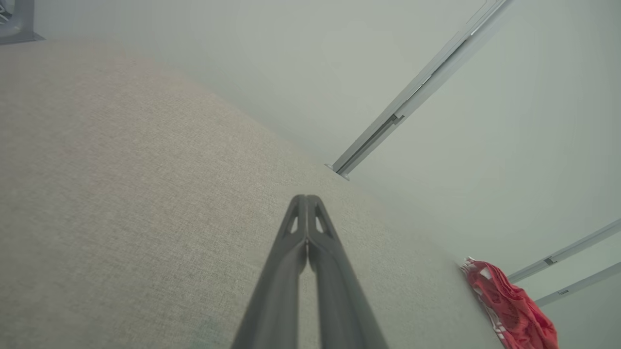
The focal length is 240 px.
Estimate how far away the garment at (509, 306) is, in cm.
43.8
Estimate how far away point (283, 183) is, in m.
0.315
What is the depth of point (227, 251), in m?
0.197
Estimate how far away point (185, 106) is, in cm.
30.3
